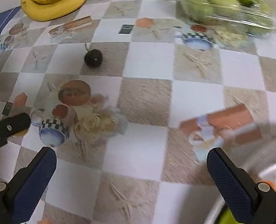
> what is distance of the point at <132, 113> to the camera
21.7 cm.
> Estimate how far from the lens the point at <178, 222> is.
16.4 cm.
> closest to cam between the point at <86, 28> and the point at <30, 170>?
The point at <30, 170>.
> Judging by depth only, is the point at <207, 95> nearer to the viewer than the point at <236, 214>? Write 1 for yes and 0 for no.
0
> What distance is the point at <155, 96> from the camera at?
22.1 cm.
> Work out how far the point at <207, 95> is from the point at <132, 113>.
9.5 cm.
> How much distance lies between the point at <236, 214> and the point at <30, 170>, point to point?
10.5 cm.
